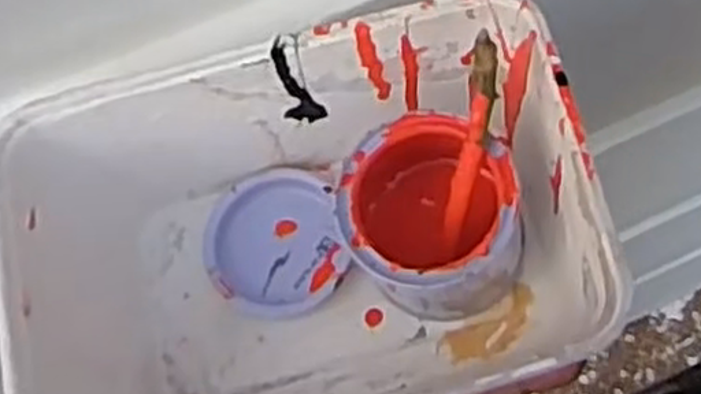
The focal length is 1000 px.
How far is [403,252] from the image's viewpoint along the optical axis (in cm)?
36.2

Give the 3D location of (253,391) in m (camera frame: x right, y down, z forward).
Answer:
(-0.031, 0.067, 0.362)

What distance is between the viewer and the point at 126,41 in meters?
0.353

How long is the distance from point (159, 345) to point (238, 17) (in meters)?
0.119

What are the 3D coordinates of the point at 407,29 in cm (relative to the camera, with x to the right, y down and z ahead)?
(1.8, -5.4, 31.9)

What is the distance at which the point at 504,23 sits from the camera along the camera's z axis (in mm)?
318

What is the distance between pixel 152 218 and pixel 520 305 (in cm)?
13.8

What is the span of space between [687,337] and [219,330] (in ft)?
4.099

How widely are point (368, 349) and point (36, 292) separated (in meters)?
0.109

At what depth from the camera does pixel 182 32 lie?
357 millimetres

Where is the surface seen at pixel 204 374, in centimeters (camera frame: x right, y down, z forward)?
(-4.8, 6.1, 36.6)

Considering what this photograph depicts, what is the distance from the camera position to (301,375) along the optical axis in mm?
361

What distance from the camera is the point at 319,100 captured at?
1.137 ft

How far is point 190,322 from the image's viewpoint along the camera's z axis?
1.228ft

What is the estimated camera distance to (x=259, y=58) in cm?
32.2

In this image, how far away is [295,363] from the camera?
0.362m
